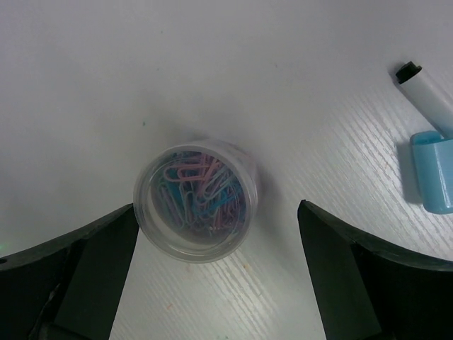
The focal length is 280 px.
left or right from the fingertips to the blue stub: right
lens-to-blue stub distance: 15 cm
